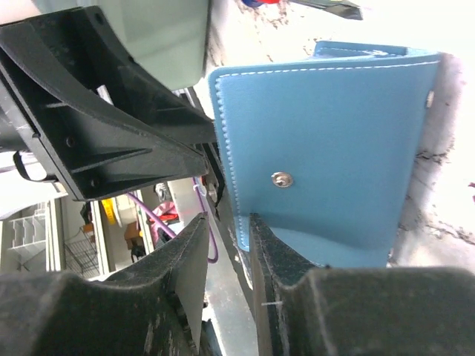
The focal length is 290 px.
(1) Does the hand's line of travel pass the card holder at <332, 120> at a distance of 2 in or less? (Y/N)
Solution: N
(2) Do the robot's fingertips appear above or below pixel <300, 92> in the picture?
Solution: below
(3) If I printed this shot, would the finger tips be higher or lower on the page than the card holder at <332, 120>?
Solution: lower
